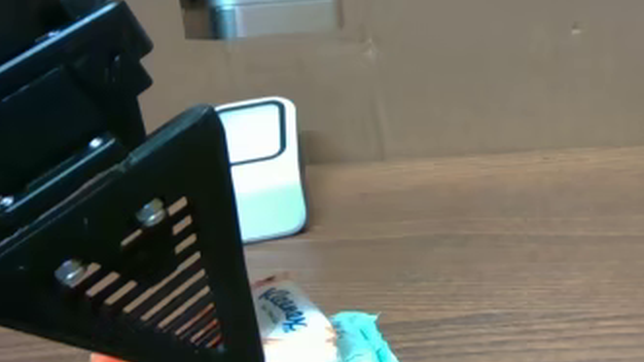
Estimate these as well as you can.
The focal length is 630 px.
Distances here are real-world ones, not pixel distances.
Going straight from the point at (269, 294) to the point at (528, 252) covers 28 cm.
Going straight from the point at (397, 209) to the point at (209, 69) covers 26 cm.
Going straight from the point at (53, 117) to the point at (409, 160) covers 52 cm.
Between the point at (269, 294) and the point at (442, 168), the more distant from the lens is the point at (442, 168).
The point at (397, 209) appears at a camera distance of 56 cm.
